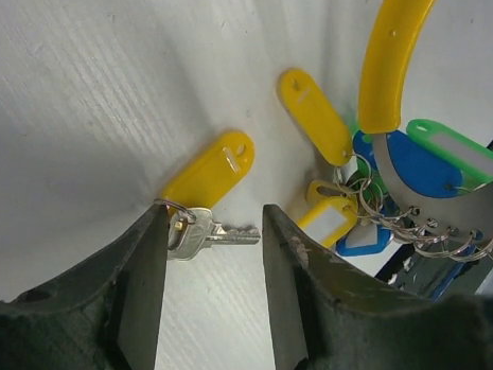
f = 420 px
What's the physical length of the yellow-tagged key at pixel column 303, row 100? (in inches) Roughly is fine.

Roughly 2 in at its longest.

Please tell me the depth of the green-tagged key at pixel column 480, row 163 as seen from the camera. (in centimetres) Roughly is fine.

16 cm.

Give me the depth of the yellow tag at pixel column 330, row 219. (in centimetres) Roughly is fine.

19 cm.

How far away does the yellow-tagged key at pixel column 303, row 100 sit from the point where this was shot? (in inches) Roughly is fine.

It's 7 in away.

